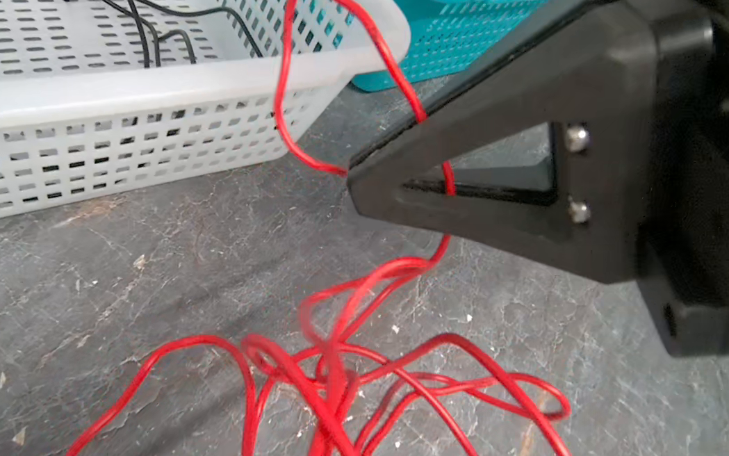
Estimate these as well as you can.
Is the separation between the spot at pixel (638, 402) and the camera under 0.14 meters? no
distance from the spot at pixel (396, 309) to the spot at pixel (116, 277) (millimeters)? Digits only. 155
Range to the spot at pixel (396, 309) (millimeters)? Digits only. 278
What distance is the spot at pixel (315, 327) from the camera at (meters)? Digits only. 0.249
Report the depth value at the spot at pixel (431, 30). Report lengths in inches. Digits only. 13.3
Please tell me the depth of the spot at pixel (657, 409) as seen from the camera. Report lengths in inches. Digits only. 12.5
